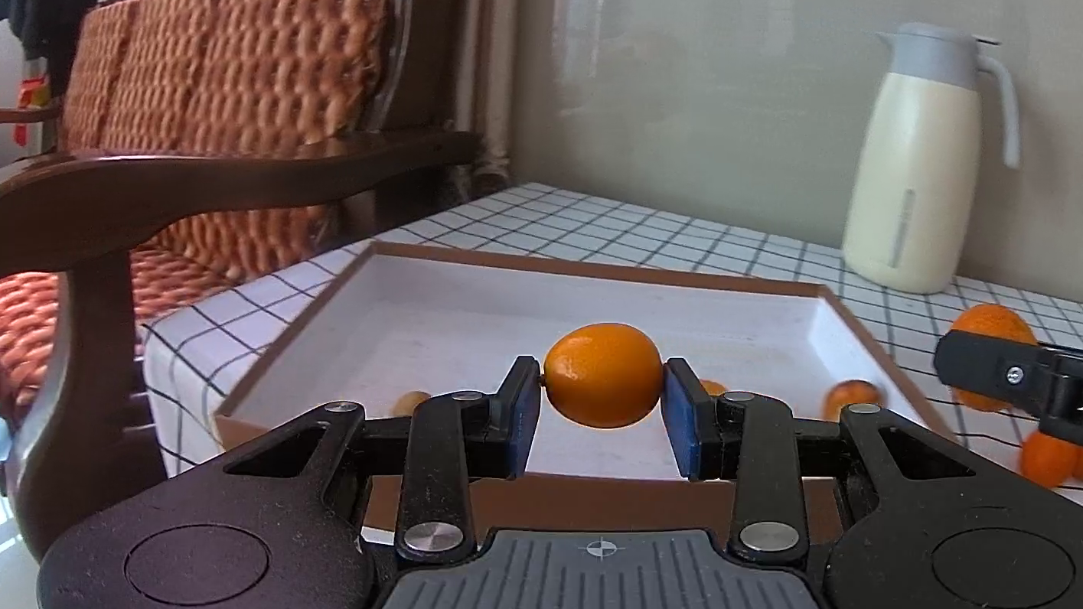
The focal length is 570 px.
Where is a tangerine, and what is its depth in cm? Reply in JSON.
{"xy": [604, 369], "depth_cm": 13.6}
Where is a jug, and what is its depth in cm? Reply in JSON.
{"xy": [915, 187], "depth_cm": 49.8}
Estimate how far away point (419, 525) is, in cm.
6.3
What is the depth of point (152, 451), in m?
0.38
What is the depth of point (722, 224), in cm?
69.2
